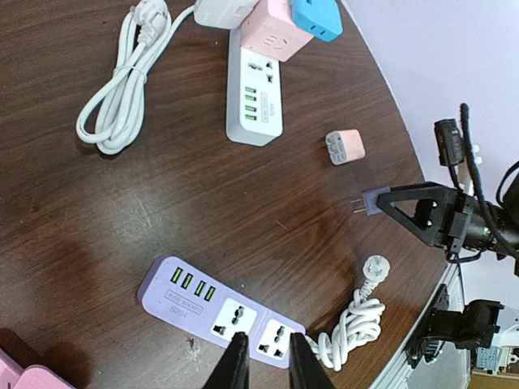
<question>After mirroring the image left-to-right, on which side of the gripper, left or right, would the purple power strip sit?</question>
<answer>right</answer>
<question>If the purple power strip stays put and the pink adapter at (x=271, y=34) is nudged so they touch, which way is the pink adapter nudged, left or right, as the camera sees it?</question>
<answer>left</answer>
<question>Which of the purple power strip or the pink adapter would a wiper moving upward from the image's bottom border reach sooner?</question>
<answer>the purple power strip</answer>
